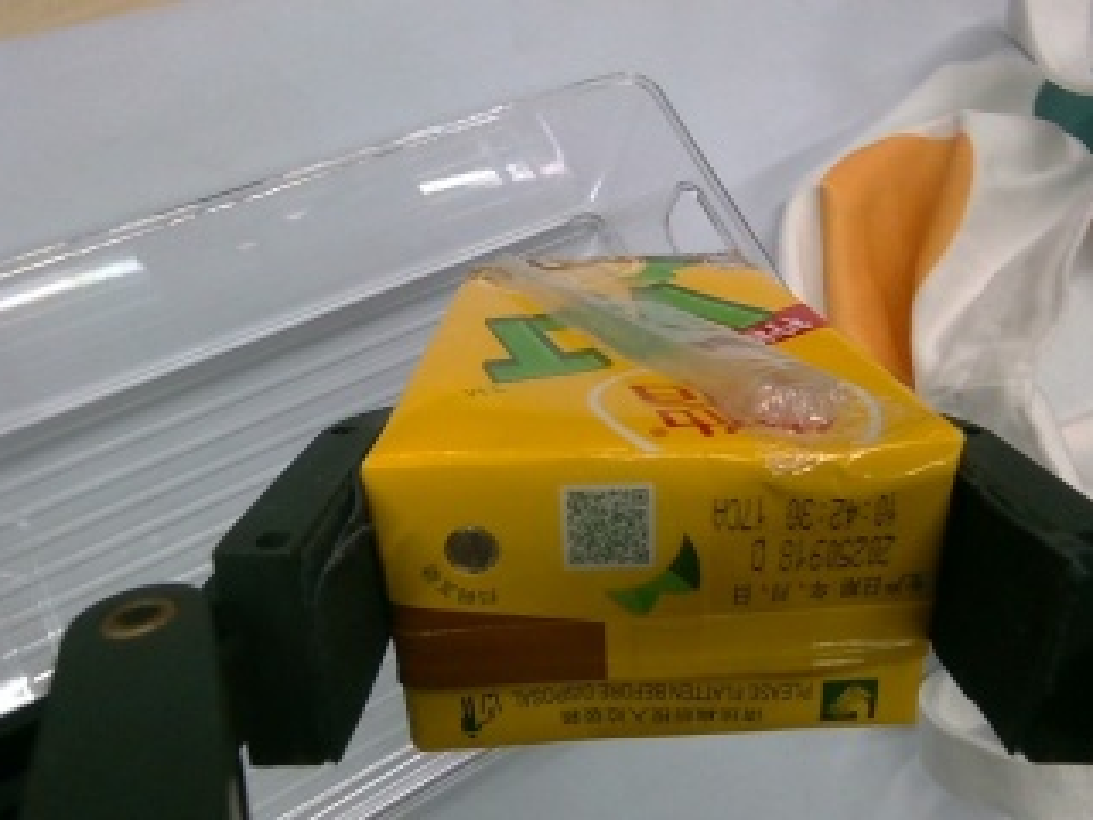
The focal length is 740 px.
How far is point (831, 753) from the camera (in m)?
0.260
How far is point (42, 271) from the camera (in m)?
0.259
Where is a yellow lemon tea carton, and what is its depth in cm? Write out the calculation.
Pixel: (660, 555)
Opposite edges: (372, 513), (952, 480)
Size in the image = sqrt((952 - 372)^2 + (513 - 480)^2) = 581 px
Actual size ≈ 6.0 cm
Depth = focal length * actual size / size in the image = 740 * 6.0 / 581 = 7.6 cm
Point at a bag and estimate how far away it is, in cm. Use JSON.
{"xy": [1043, 244], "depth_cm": 23.7}
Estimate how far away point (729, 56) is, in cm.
34.8
